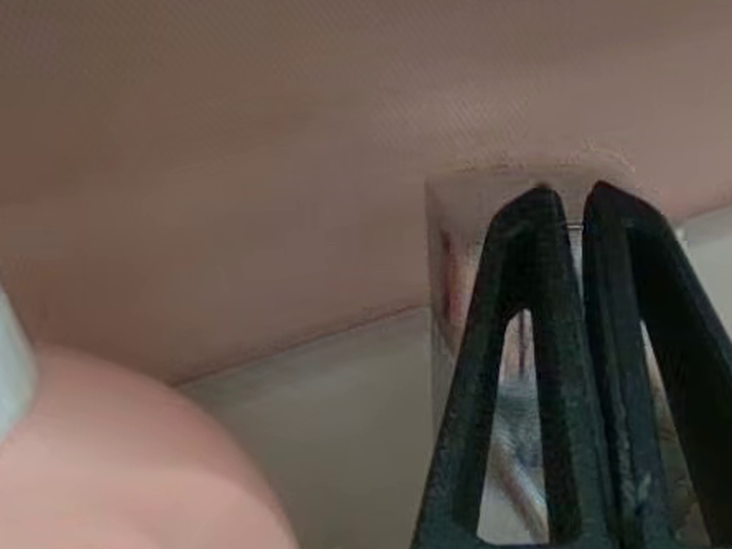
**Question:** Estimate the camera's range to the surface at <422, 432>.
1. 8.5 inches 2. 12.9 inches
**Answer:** 2

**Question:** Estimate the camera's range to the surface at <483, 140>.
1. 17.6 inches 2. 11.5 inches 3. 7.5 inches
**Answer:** 2

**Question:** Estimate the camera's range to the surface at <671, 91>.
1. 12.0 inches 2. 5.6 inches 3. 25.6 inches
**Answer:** 1

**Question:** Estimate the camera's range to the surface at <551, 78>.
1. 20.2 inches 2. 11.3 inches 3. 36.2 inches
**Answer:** 2

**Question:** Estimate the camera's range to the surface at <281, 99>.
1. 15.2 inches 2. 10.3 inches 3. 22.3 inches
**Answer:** 2

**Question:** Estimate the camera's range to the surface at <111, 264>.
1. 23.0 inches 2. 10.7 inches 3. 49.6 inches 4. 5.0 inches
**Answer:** 2

